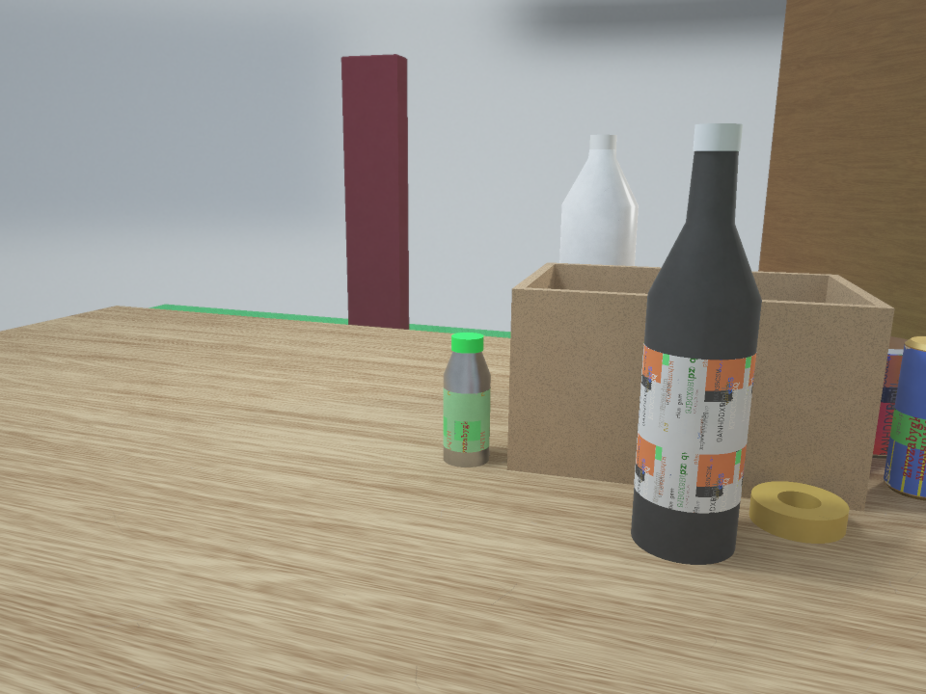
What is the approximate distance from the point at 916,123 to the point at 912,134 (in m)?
0.061

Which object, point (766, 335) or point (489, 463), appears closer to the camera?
point (766, 335)

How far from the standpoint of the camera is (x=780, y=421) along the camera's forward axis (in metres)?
0.603

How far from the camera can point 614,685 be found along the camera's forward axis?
0.394 m

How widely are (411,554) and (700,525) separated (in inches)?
8.09

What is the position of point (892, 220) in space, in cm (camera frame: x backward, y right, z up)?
(-445.8, 262.4, 77.4)

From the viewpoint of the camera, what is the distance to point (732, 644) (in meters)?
0.430

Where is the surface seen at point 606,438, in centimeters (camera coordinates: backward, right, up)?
(-64.5, 12.7, -8.1)

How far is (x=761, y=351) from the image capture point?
1.950ft

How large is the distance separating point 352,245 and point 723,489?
1.900 metres

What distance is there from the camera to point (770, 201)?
18.397ft

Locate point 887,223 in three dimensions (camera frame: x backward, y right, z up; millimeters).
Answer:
(-4495, 2616, 763)

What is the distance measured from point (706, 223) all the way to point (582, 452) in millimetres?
251

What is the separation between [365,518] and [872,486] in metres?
0.448

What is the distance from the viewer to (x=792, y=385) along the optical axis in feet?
1.949

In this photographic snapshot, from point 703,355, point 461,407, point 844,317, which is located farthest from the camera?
point 461,407

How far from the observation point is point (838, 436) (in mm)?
593

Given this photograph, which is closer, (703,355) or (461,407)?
(703,355)

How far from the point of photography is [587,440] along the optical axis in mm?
650

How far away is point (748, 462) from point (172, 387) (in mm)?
684

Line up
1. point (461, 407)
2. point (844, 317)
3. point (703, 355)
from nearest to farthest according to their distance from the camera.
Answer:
point (703, 355)
point (844, 317)
point (461, 407)

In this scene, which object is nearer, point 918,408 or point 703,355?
point 703,355

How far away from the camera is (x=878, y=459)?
0.713 meters
